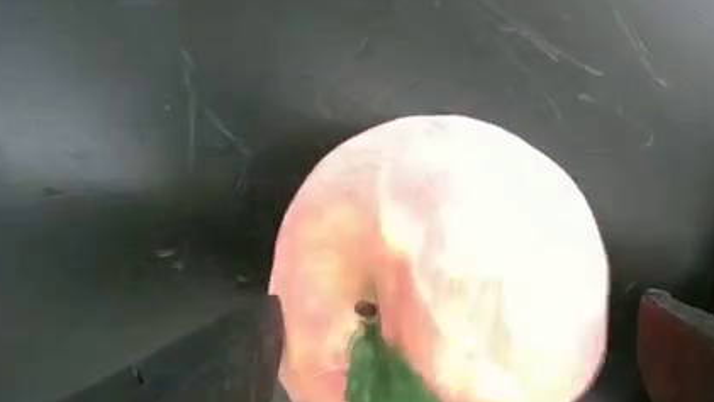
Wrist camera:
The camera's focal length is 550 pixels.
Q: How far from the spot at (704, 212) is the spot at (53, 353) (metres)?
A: 0.203 m
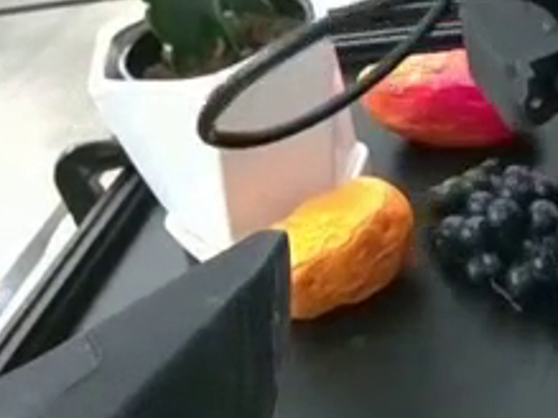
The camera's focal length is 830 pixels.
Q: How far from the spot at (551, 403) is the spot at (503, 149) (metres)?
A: 0.193 m
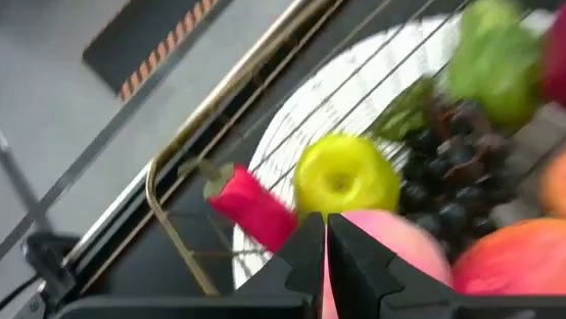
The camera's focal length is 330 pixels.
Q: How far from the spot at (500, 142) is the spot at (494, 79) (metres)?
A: 0.040 m
